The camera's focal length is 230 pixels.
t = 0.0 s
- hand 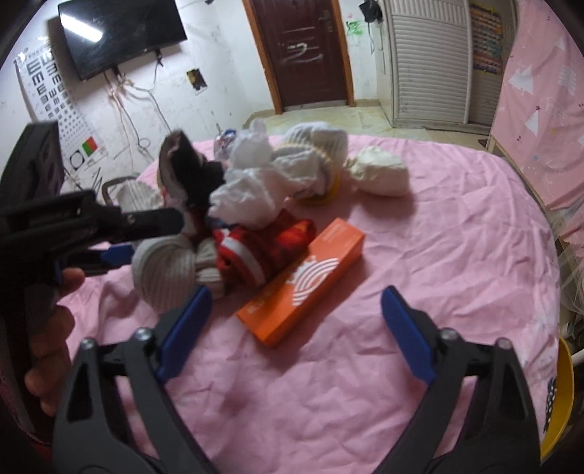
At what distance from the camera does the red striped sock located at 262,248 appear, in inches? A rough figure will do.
5 inches

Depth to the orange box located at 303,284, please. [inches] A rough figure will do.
5 inches

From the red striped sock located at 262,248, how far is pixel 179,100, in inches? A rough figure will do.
63 inches

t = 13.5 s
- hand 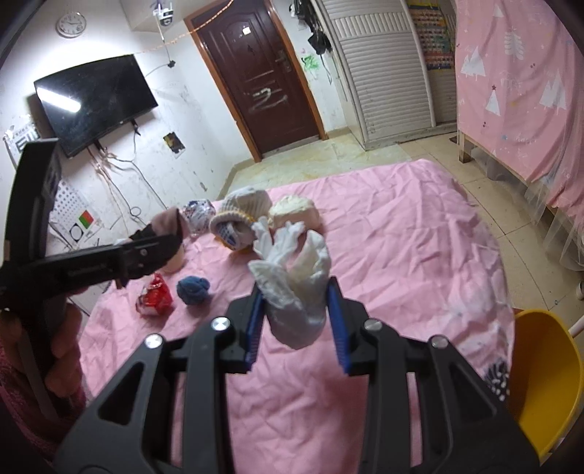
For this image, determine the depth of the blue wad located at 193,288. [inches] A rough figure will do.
8 inches

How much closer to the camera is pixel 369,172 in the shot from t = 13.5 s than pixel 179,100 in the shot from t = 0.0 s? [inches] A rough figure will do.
37 inches

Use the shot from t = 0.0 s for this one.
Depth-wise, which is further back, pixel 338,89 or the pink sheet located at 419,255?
pixel 338,89

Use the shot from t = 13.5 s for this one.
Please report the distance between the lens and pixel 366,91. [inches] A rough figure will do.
60 inches

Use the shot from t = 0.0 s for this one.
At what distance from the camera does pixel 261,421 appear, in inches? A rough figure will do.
4 inches

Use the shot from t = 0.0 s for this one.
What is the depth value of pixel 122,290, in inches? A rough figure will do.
7 inches

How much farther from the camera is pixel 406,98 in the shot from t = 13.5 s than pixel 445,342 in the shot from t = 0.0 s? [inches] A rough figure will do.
58 inches

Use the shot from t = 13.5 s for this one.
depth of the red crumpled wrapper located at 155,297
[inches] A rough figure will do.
9 inches

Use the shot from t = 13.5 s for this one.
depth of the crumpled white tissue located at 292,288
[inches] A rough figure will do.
4 inches

